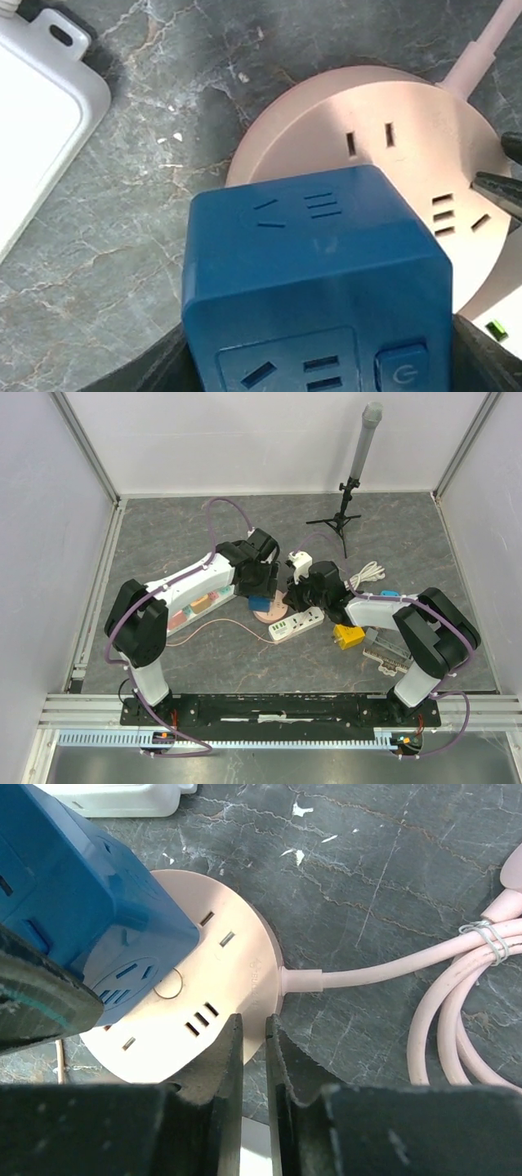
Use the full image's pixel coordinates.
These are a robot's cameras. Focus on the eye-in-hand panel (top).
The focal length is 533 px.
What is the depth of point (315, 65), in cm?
18.6
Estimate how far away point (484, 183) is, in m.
0.174
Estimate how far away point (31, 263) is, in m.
0.204
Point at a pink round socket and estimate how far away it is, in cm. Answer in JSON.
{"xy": [385, 136], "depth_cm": 16.7}
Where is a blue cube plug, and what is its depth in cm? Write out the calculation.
Location: (317, 333)
Edge pixels: (190, 347), (450, 288)
Span in pixels = sqrt((450 - 190)**2 + (347 - 288)**2) = 267 px
True span ~ 5.7 cm
Depth = focal length * true span / span in pixels = 533 * 5.7 / 267 = 11.4 cm
